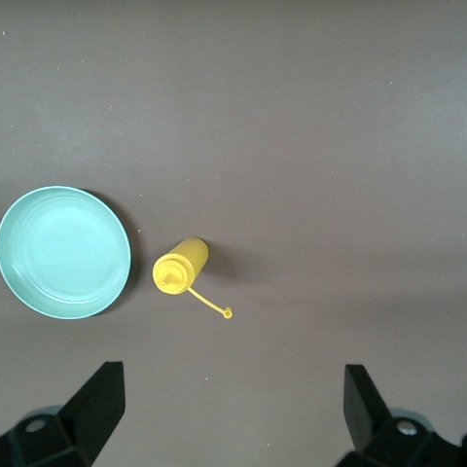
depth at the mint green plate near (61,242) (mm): 562
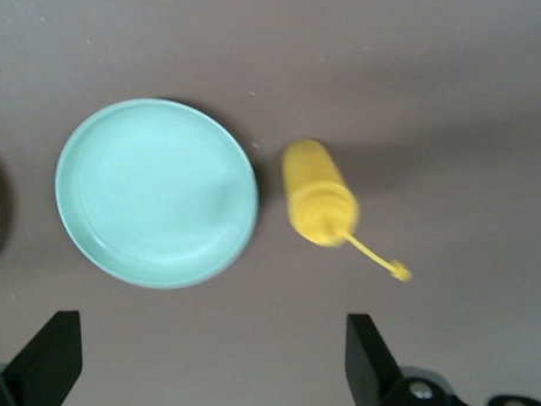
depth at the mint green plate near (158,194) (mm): 468
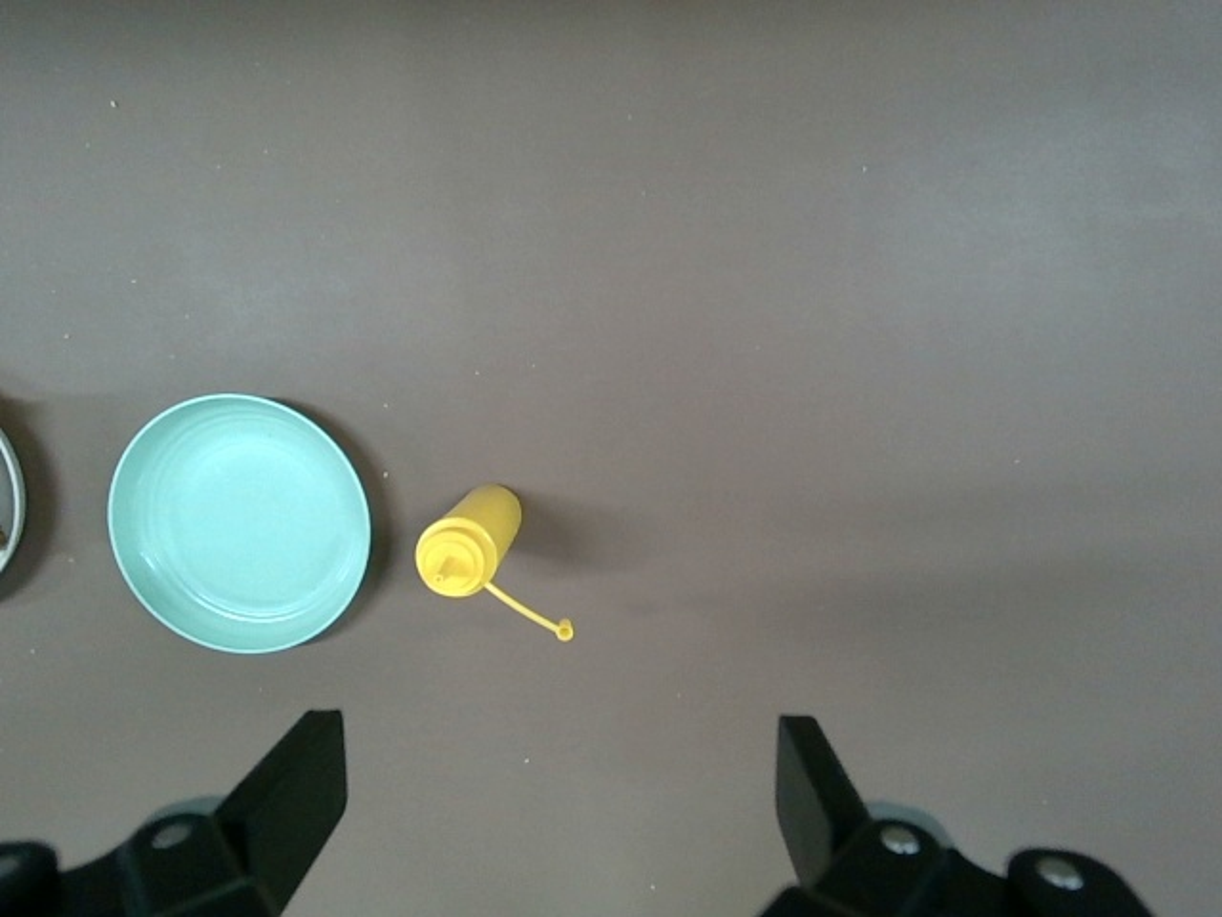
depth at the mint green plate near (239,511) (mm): 567
